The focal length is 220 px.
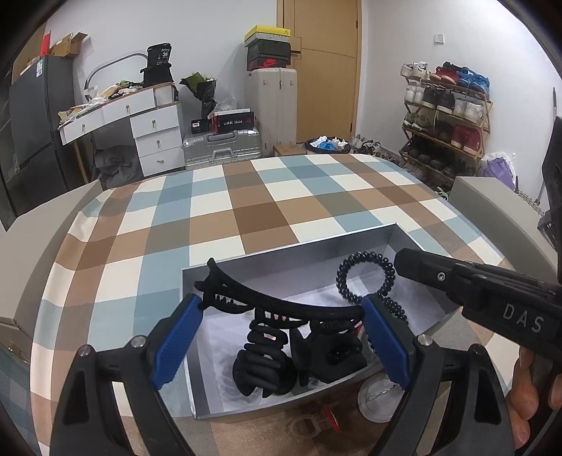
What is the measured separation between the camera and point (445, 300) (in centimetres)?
12.7

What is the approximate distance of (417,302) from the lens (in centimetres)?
15.9

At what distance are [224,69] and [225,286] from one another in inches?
76.96

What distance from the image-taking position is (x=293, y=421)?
0.357 feet

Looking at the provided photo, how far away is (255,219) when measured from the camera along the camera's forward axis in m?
0.286

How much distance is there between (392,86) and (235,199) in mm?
2091

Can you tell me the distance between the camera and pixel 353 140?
1.961 m

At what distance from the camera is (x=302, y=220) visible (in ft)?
0.940

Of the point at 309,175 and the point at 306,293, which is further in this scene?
the point at 309,175

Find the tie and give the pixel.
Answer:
[365,276]

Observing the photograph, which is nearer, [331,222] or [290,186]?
[331,222]

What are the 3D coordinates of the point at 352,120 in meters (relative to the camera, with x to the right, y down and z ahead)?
(0.780, -1.312, 2.034)

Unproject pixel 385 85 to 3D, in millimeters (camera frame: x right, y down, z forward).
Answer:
(1002, -1497, 1517)

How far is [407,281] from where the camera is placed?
0.170 m

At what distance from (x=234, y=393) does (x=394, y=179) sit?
467 mm

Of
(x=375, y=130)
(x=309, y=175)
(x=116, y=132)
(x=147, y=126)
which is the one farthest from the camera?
(x=375, y=130)

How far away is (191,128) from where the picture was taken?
45.21 inches

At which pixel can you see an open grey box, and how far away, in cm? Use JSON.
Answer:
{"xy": [291, 251], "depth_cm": 15.4}

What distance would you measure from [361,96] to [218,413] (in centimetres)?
257.7
